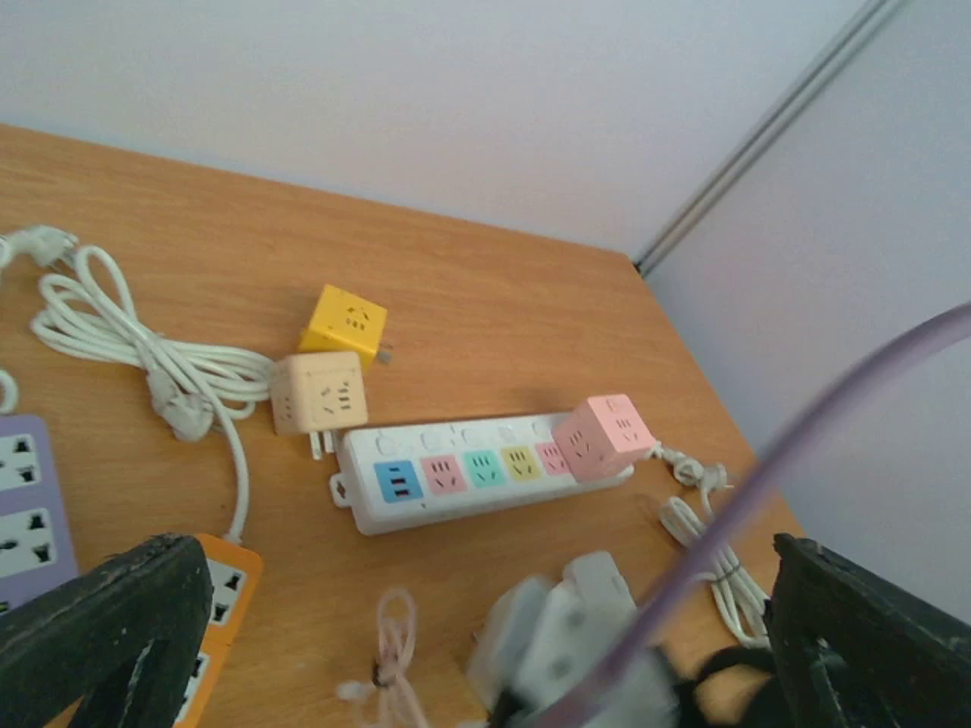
fingertips → the white power strip at (405, 476) (centimeters): 38
distance, fingertips to the pink cube at (604, 436) (centimeters): 45
